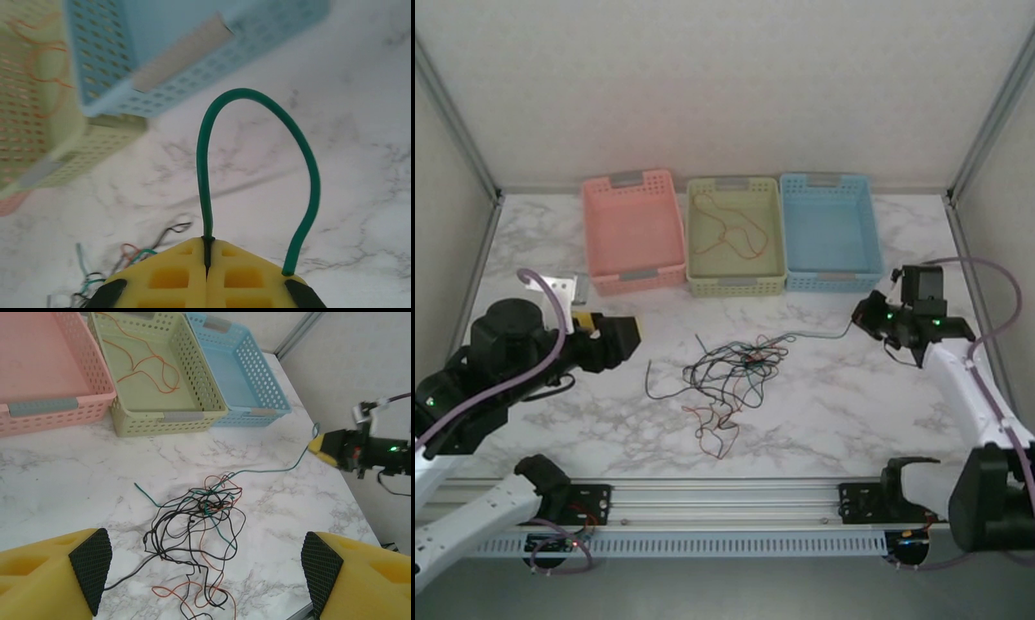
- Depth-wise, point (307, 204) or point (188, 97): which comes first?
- point (307, 204)
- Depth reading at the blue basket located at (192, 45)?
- 16.0 cm
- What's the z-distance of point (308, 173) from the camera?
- 19.5 cm
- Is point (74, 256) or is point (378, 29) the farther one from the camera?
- point (74, 256)
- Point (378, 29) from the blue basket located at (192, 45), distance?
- 12.9 cm
